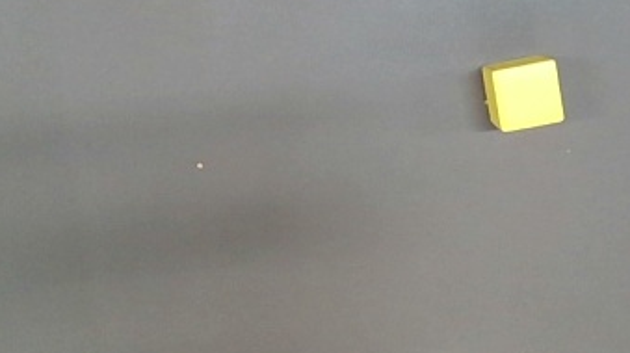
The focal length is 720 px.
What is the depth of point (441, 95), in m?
0.59
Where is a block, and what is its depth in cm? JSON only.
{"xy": [525, 99], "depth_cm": 54.5}
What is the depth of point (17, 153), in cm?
60.4
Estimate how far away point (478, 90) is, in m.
0.59
